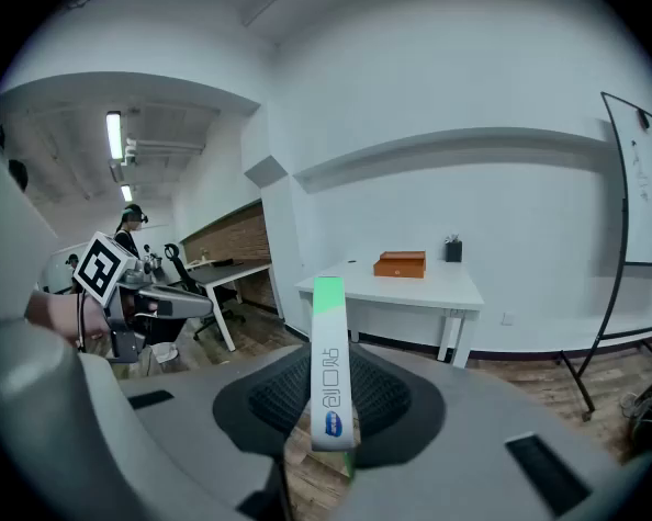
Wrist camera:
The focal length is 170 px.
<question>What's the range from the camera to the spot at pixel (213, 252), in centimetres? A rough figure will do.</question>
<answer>about 187 centimetres</answer>
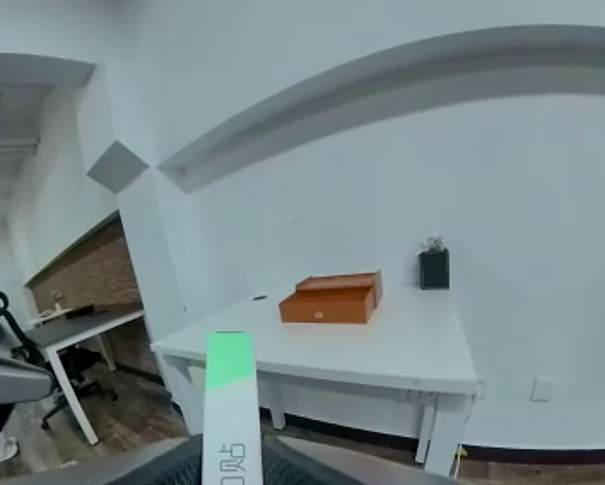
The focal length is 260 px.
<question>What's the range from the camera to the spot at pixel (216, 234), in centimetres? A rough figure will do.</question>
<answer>about 95 centimetres</answer>
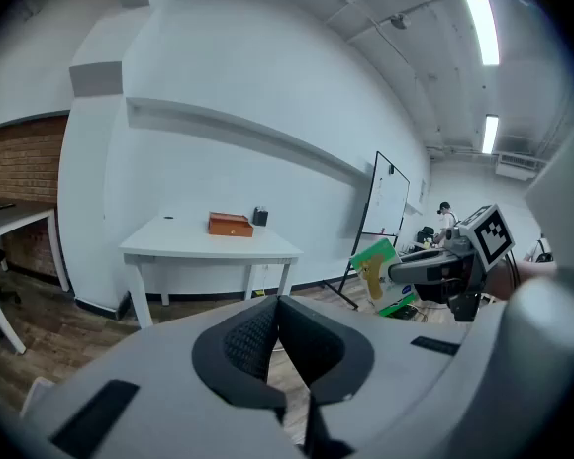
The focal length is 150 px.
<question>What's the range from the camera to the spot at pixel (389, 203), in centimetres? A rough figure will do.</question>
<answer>about 137 centimetres</answer>
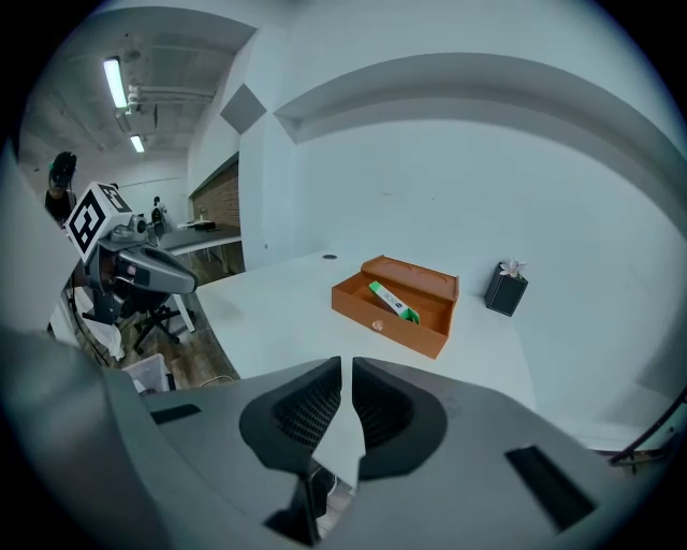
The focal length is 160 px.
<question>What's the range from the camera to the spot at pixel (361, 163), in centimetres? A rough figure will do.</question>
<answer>about 49 centimetres</answer>
